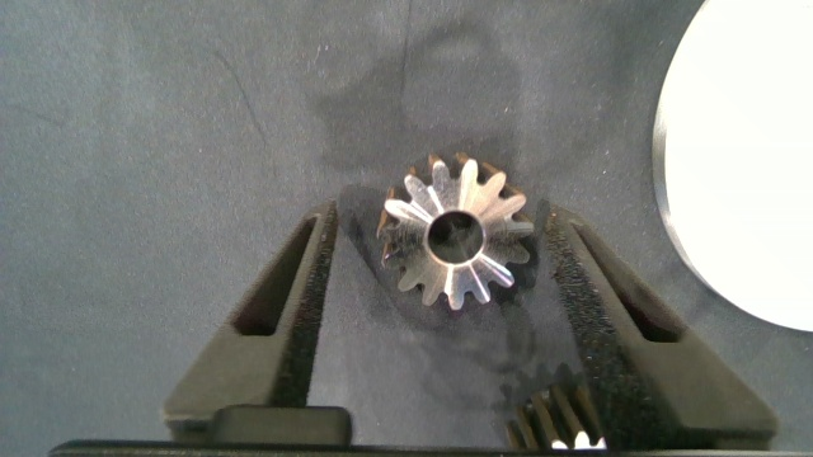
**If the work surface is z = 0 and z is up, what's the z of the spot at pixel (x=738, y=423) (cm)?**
7.8 cm

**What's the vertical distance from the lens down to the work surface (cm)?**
13.1 cm

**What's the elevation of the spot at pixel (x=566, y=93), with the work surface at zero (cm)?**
0.0 cm

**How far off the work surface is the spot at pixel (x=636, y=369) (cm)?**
6.8 cm

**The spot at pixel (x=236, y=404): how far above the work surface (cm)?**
7.6 cm

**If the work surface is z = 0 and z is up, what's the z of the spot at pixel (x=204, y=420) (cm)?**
7.9 cm

